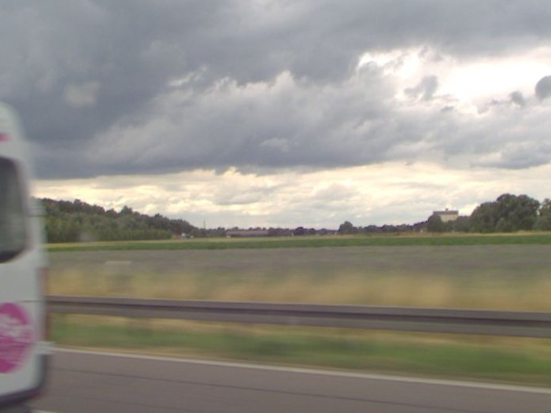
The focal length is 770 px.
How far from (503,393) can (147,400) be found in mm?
3751

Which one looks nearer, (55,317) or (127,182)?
(55,317)

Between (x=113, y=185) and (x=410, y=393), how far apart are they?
169 inches

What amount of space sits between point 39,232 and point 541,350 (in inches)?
363

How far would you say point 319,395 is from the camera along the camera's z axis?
8.05 metres

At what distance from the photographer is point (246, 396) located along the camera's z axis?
7973 mm

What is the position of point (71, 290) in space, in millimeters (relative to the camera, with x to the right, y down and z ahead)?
(-1275, 509, 4796)

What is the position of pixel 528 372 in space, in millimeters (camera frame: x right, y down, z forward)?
(2966, 1875, 9005)

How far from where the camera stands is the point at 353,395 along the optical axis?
8021mm

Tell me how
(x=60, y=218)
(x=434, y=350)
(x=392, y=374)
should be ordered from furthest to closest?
(x=434, y=350) > (x=392, y=374) > (x=60, y=218)

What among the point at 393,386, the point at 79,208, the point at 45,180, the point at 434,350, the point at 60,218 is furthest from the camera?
the point at 434,350

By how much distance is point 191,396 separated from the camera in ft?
26.1

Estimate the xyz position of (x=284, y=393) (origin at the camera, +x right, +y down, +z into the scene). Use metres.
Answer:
(0.10, 1.92, 8.16)

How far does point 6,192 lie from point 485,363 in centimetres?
616

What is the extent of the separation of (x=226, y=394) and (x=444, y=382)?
103 inches

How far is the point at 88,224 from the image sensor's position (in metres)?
5.53

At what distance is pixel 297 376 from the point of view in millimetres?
9265

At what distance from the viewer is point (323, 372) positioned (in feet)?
31.7

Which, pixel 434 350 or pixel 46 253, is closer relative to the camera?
pixel 46 253

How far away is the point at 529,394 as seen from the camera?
8.03 m

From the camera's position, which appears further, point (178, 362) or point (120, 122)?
point (178, 362)

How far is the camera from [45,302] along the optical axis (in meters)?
4.61

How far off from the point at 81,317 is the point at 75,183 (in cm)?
111
